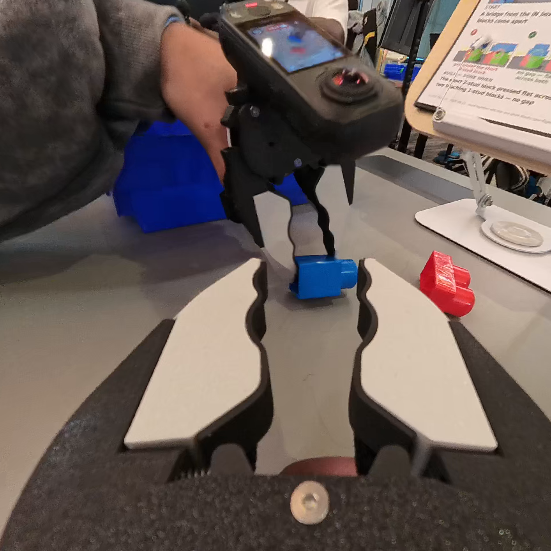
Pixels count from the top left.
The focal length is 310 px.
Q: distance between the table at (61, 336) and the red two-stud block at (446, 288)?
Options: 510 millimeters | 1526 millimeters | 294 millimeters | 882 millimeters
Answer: 294 millimeters
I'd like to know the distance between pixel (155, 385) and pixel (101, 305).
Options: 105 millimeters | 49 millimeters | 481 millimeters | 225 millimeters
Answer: 225 millimeters
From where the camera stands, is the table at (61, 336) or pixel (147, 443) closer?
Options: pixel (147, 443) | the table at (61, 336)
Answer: pixel (147, 443)
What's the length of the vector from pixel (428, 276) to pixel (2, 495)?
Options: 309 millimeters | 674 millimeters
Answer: 309 millimeters
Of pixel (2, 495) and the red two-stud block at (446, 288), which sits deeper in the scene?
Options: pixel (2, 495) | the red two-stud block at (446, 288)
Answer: the red two-stud block at (446, 288)
